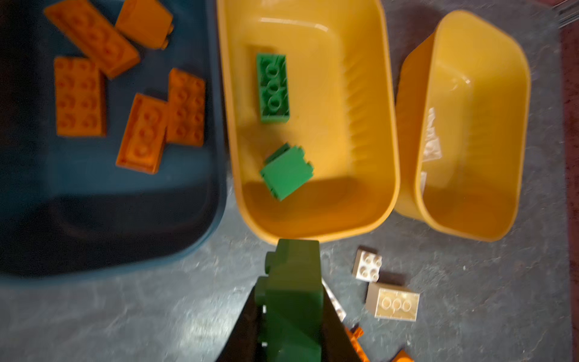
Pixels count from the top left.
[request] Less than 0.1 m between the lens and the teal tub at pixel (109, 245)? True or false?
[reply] False.
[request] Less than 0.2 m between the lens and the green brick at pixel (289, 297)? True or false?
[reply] True.
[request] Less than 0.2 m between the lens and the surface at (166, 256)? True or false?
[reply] True.
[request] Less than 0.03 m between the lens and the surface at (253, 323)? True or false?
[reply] False.
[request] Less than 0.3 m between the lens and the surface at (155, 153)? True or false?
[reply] True.
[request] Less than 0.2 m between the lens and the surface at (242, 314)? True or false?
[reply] True.
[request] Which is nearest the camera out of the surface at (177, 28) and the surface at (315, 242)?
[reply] The surface at (315, 242).
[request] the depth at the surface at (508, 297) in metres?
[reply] ~0.341 m.
